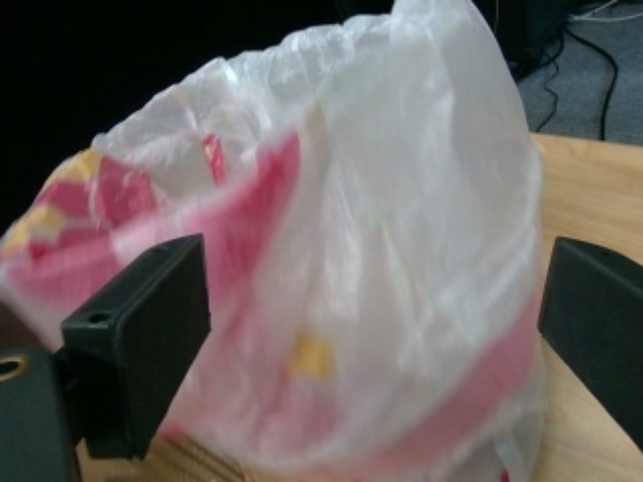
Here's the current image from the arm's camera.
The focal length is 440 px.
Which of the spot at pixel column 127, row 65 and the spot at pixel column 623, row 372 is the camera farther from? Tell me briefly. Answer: The spot at pixel column 127, row 65.
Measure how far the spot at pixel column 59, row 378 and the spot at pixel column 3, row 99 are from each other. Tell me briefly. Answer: Estimated: 109.6 cm.
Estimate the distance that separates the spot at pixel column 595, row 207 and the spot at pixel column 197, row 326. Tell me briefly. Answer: Around 35.9 cm, point to point.
